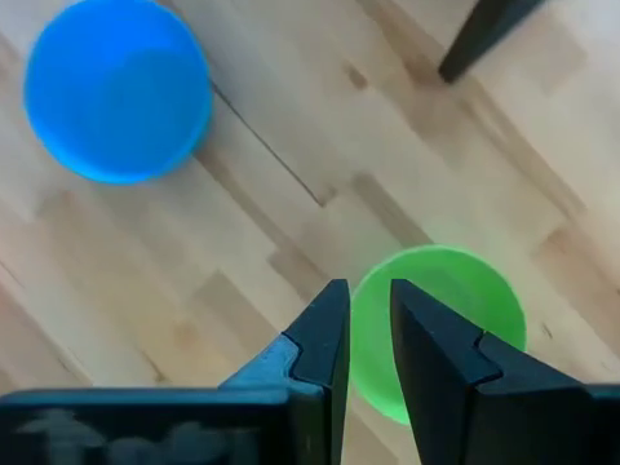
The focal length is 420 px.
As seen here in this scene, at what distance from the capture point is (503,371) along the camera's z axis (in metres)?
0.061

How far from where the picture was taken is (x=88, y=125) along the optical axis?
31.5 centimetres

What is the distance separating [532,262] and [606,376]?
0.341 feet

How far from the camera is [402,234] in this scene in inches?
12.11

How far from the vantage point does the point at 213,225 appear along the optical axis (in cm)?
31.9

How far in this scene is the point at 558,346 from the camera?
0.301 meters

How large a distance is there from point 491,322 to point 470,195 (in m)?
0.092

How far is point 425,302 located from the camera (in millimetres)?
89

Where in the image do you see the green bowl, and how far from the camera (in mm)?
[470,291], 281 mm

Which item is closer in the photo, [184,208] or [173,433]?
[173,433]

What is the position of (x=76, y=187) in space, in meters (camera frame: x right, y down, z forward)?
(-0.175, -0.034, 0.327)

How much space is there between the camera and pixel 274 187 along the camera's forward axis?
0.314 meters

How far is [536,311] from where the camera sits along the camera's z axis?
0.989ft

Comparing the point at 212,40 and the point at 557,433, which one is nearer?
the point at 557,433

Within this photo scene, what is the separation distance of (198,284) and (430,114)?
0.702ft

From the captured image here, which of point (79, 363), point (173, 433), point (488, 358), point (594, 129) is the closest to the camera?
point (173, 433)

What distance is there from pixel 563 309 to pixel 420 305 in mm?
272

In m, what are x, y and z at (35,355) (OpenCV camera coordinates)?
(-0.211, 0.095, 0.336)
